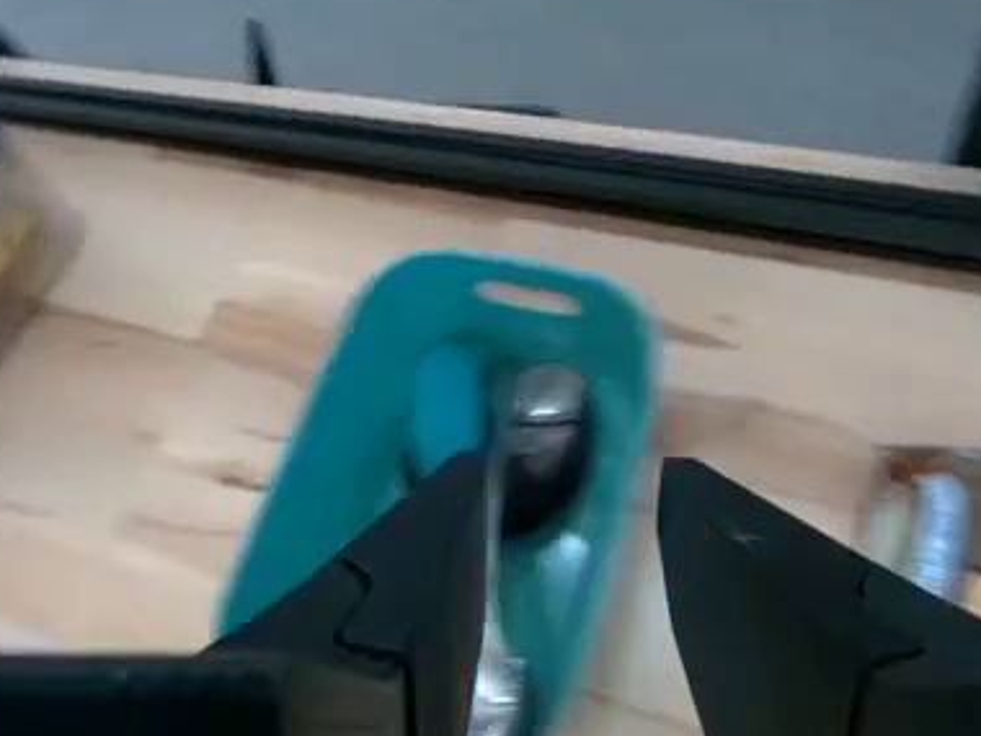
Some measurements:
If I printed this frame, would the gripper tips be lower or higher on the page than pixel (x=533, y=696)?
The gripper tips are higher in the frame.
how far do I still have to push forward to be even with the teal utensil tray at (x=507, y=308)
Around 18.6 centimetres to go.
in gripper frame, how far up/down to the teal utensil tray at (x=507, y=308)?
The gripper should go 3.5 centimetres down.
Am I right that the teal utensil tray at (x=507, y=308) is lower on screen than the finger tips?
No.
